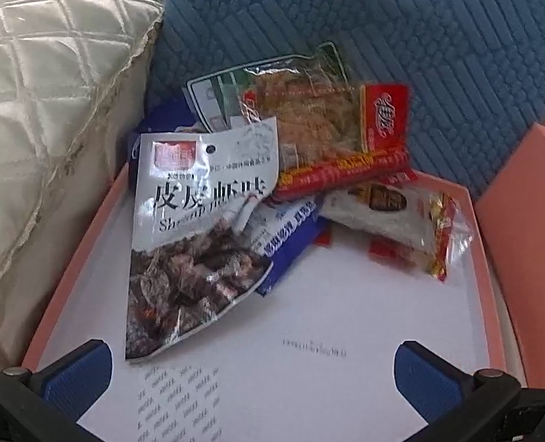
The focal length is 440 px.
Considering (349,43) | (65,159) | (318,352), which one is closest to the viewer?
(65,159)

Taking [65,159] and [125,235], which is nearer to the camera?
[65,159]

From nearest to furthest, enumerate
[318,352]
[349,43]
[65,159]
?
1. [65,159]
2. [318,352]
3. [349,43]

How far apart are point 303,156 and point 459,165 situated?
0.545 feet

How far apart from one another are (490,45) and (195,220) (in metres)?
0.291

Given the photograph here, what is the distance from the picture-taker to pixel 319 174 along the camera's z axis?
35.7 centimetres

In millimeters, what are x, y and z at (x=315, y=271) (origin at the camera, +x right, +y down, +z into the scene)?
(35, 40, 344)

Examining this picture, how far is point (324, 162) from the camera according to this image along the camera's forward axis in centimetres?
38.1

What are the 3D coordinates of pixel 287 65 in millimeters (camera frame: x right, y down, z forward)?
(14, -145, 383)

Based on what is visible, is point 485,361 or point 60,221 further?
point 485,361

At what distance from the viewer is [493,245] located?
394 mm

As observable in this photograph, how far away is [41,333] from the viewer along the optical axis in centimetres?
23.6

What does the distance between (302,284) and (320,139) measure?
5.29 inches

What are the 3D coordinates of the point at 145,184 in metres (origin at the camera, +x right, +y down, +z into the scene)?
(-0.104, -0.031, 0.343)

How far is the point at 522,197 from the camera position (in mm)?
355

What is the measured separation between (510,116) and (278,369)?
1.012 ft

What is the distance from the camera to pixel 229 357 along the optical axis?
0.282 meters

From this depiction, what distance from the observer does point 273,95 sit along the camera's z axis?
0.381m

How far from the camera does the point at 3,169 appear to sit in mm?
187

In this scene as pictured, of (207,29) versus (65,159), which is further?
(207,29)

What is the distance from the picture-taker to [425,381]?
0.367 ft

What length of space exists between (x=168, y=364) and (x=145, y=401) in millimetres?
30

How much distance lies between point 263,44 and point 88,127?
190mm
